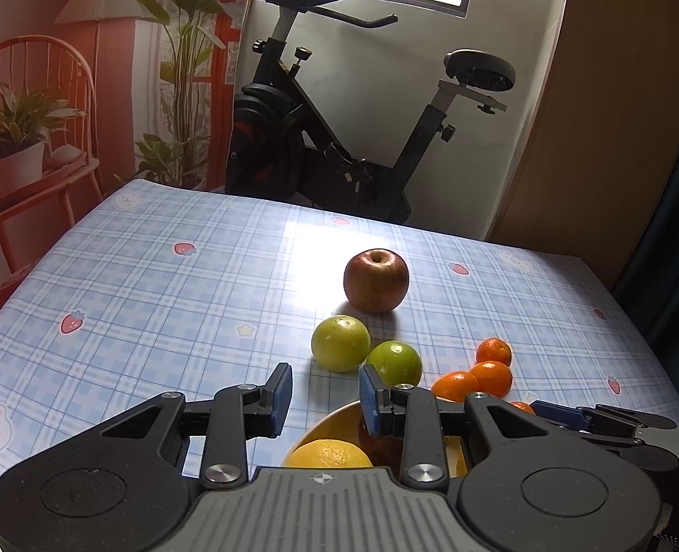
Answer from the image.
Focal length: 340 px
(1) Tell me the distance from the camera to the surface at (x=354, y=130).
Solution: Around 1.295 m.
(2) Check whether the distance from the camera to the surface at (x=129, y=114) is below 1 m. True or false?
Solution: True.
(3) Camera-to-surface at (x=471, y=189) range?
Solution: Around 1.239 m.
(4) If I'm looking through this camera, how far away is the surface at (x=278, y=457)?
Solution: Around 0.211 m.
